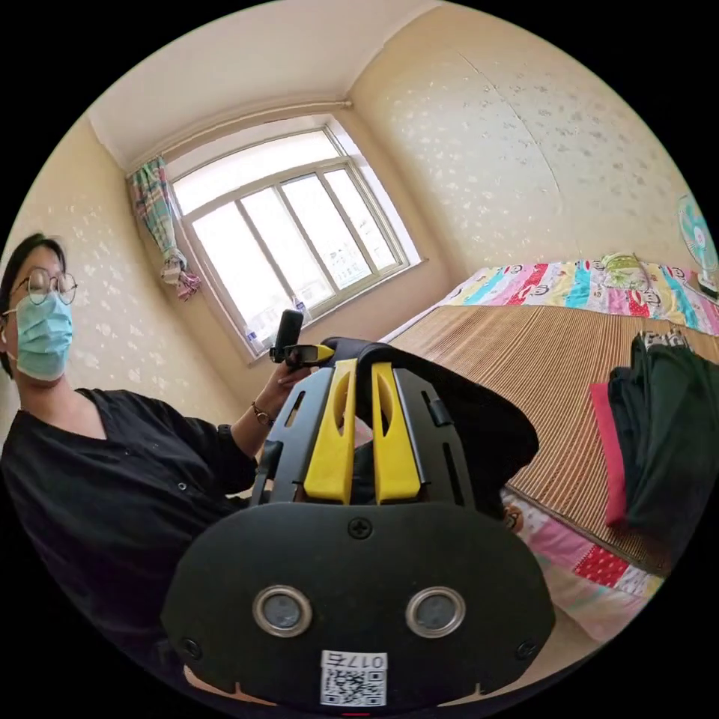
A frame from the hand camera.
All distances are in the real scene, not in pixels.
How far is point 216,303 to point 362,334? I'd say 120 cm.
From the camera's point of view, how much farther is point 460,279 than point 234,399? My estimate is 44 cm.
What's nearer the camera in this picture, point 216,303 or point 323,293? I'd say point 216,303.
